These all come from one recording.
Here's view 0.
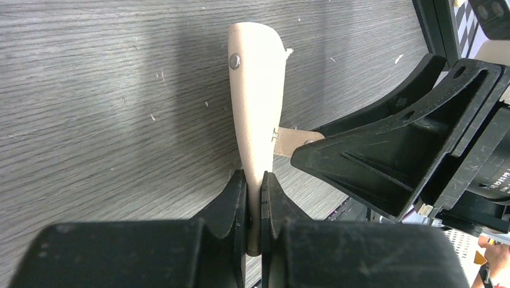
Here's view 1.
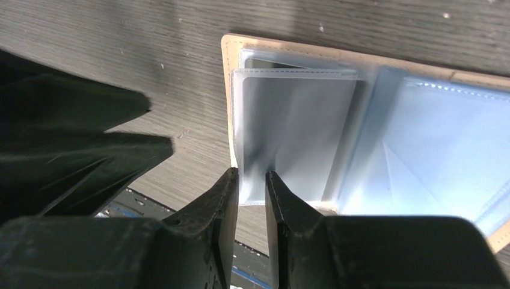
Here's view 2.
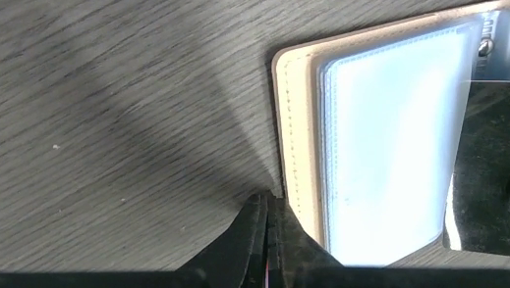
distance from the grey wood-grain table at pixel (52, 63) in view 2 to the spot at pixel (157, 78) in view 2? It's about 1.0 inches.
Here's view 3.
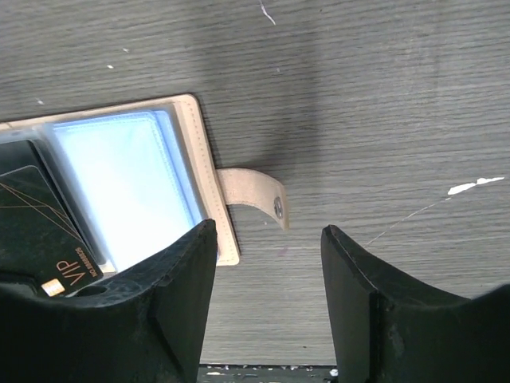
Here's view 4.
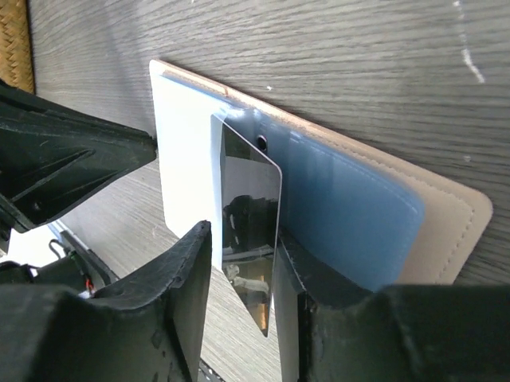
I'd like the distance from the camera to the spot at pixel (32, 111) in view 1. Looks like 5.3 inches.
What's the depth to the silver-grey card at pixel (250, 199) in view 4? Around 5.0 inches.
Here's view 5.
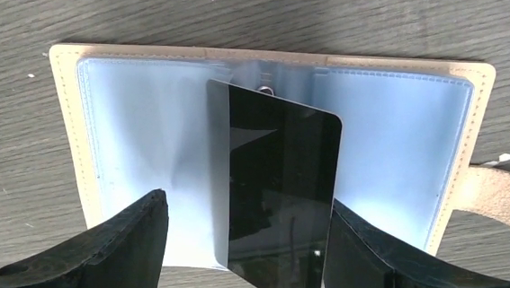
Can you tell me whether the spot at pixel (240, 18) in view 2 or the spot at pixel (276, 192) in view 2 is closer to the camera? That's the spot at pixel (240, 18) in view 2.
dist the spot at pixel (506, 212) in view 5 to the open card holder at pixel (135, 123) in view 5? They're about 6.0 inches apart.
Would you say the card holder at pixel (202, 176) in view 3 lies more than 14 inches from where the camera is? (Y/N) N
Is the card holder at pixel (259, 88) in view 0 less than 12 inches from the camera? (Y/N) Y
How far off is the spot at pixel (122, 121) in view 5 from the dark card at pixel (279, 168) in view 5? 2.6 inches or so.
